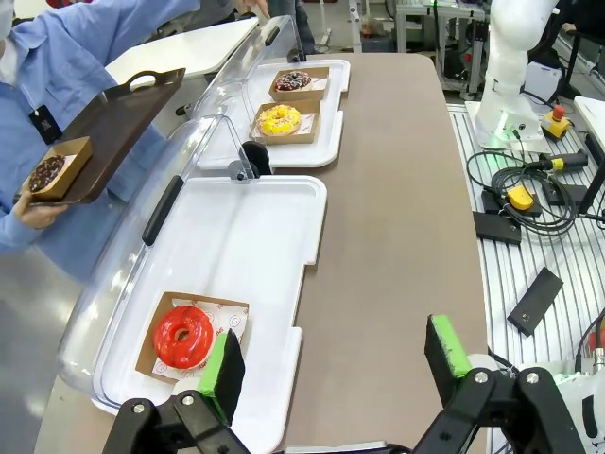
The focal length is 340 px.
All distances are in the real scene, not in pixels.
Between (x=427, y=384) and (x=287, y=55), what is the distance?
2.976ft

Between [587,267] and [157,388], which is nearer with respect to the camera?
[157,388]

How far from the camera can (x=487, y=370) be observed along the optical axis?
8.5 centimetres

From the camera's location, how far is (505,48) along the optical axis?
2.169 feet

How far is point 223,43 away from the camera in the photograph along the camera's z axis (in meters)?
1.323

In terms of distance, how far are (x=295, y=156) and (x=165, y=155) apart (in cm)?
26.8

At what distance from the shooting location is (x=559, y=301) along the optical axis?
0.590 metres

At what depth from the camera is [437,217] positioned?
1.855 ft

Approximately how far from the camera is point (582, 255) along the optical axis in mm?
638

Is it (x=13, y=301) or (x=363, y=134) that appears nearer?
(x=363, y=134)

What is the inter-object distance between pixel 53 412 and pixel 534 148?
2.216 metres

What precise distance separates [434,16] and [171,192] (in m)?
2.403

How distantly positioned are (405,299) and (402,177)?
0.859ft

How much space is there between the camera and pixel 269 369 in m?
0.410

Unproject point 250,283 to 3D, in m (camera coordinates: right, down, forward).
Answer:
(-0.065, 0.071, 0.494)

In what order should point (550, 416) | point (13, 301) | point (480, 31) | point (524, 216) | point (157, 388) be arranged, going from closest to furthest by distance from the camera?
point (550, 416)
point (157, 388)
point (524, 216)
point (13, 301)
point (480, 31)

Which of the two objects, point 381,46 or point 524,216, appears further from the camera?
point 381,46

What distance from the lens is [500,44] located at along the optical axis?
66.7cm

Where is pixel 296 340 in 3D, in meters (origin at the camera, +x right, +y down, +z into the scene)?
(0.001, 0.135, 0.423)

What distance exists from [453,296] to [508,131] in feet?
2.143

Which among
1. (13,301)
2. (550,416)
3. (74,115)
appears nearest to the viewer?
(550,416)

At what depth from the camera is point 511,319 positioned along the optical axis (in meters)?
0.584

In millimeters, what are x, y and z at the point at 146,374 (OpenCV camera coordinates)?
(-197, 184, 398)
